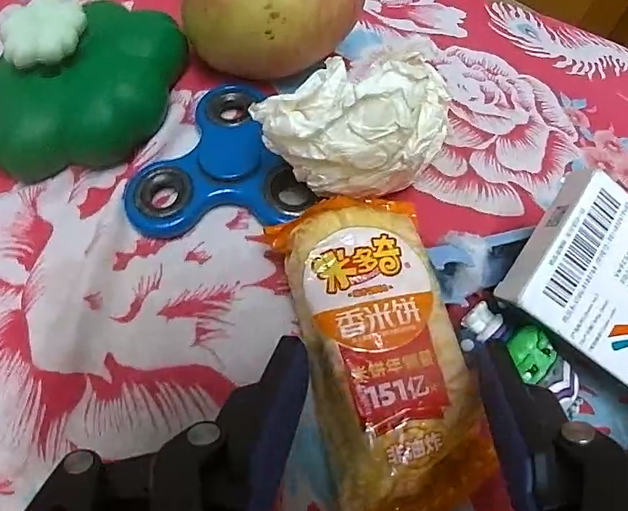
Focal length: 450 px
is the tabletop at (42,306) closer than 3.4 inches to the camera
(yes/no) no
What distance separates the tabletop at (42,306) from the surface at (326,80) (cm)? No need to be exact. I'd say 12 centimetres.
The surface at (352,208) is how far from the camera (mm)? 131 millimetres from the camera.
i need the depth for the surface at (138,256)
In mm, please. The surface at (138,256) sits about 140 millimetres away.
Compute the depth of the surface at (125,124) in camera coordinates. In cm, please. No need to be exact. That's 14 centimetres.
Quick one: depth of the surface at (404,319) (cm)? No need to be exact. Approximately 12 centimetres.
